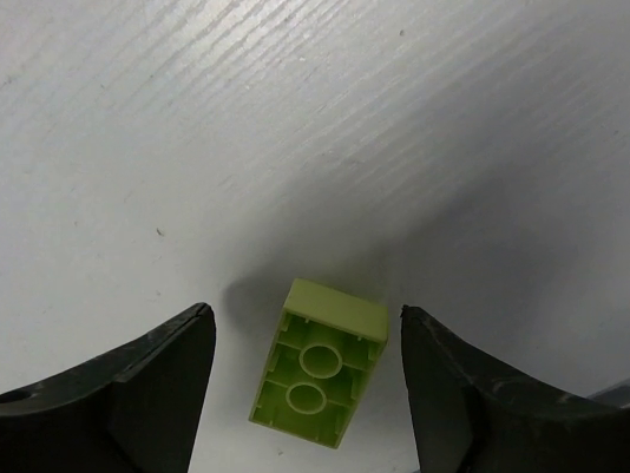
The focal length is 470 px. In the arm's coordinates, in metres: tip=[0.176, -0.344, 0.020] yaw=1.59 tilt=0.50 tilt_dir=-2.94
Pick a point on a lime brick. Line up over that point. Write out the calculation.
Lime brick: pixel (317, 367)
Spot straight below the gripper: (305, 316)
Error right in the picture ≈ 0.005 m
Error up in the picture ≈ -0.012 m
Picture right, in the arm's axes = (cos(yaw), sin(yaw)) = (cos(1.59), sin(1.59)) = (-0.019, 1.000)
Picture up, in the arm's axes = (-sin(yaw), cos(yaw)) = (-1.000, -0.019)
Move = error right · picture right + error up · picture up = 0.005 · (-0.019, 1.000) + (-0.012) · (-1.000, -0.019) = (0.012, 0.005) m
Target = tip + move = (0.176, -0.344) + (0.012, 0.005) = (0.188, -0.339) m
Distance to move = √(0.012² + 0.005²) = 0.013 m
Lined up already (within 0.02 m)? 0.013 < 0.02, so yes
